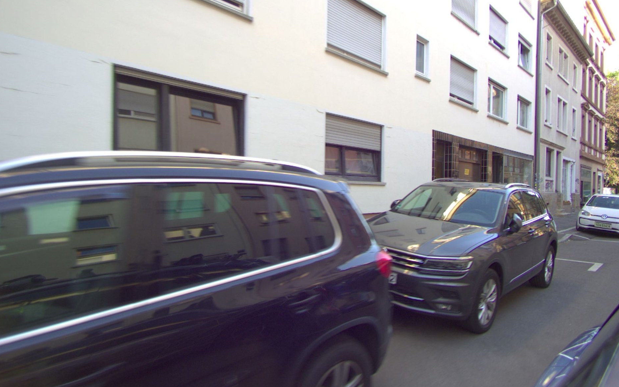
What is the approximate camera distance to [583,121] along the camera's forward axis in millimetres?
23429

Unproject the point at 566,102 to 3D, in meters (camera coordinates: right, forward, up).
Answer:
(16.21, 20.86, 5.55)

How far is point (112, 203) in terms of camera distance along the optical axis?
1.25 m

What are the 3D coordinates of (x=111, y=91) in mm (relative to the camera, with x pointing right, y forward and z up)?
(-2695, 4429, 1332)

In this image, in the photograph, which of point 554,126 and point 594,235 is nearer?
point 594,235

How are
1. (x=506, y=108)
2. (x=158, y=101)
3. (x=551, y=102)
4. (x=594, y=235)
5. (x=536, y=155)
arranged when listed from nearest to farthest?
(x=158, y=101), (x=594, y=235), (x=506, y=108), (x=536, y=155), (x=551, y=102)

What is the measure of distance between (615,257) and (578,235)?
4.24 m

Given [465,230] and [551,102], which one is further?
[551,102]

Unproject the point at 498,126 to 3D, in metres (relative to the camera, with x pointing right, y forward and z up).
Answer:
(7.59, 13.24, 2.57)

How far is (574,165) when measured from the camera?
22.7m

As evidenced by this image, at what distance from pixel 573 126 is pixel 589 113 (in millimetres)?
5160

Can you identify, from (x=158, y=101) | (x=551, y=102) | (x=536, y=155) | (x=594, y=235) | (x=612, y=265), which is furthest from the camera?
(x=551, y=102)

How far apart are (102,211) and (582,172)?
30.2 metres

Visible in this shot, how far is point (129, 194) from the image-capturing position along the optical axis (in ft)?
4.28

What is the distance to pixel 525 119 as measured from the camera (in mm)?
16643

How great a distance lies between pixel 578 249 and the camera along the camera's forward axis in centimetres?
906

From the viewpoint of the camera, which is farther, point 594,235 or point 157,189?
point 594,235

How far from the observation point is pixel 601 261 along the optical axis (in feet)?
24.4

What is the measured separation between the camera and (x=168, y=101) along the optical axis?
5028mm

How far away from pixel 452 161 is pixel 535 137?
337 inches

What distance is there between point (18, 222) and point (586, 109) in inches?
1250

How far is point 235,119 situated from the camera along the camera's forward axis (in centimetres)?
590

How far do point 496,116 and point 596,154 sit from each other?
1979cm
